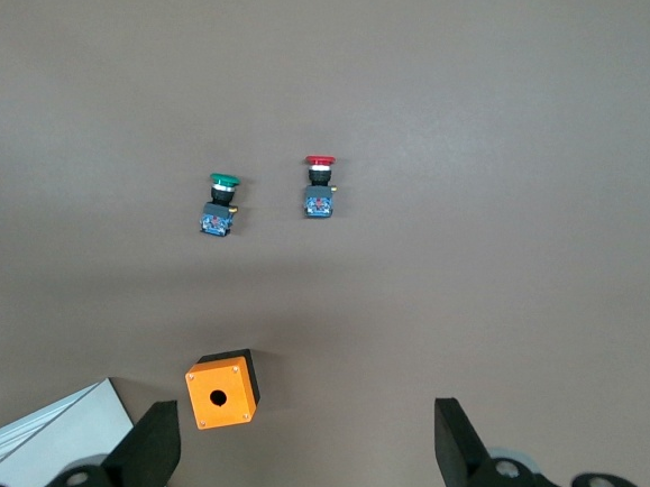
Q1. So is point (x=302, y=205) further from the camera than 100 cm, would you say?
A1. no

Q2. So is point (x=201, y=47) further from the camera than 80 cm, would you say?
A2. no

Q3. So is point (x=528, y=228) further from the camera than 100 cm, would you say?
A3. no

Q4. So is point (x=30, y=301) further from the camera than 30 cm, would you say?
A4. yes

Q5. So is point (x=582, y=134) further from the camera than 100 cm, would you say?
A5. no

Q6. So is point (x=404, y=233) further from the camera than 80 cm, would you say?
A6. no

